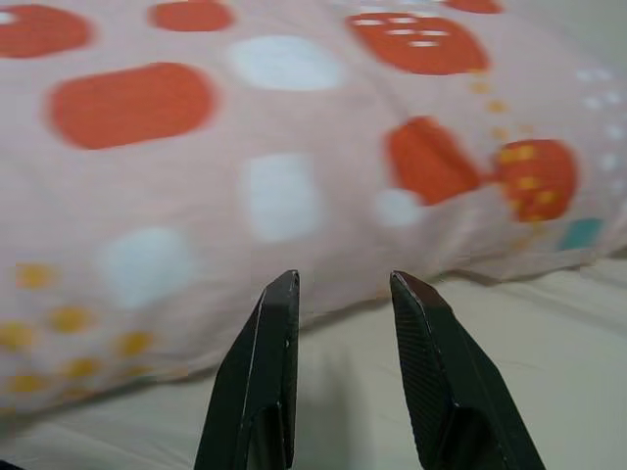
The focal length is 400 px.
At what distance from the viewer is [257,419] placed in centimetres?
6.6

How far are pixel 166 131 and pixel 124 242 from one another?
0.143ft

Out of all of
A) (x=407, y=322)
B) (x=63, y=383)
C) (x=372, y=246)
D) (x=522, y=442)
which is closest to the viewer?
(x=522, y=442)

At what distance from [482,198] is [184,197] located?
137 millimetres

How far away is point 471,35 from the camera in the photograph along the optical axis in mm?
213

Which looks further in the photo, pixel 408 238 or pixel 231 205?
pixel 408 238

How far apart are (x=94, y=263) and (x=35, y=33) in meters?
0.102

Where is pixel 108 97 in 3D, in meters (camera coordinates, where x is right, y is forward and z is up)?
(-0.077, 0.148, 0.050)

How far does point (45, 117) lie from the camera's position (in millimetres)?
139

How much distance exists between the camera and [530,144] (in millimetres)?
194

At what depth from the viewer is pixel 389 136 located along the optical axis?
173mm

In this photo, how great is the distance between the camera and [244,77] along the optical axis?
0.164m

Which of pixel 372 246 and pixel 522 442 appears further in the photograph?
pixel 372 246

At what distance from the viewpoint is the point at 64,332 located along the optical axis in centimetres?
13.2

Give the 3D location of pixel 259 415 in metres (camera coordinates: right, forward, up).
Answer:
(-0.009, 0.066, -0.031)

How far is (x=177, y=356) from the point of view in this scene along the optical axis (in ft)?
0.504

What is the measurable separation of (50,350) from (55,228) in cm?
4.1

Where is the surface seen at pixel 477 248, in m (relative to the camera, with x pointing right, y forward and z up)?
(0.085, 0.206, -0.009)

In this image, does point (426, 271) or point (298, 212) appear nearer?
point (298, 212)

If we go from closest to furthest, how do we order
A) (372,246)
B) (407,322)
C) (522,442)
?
(522,442), (407,322), (372,246)

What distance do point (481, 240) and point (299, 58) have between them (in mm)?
126

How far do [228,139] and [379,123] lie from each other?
66 mm

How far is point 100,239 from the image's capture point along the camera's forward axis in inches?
5.08
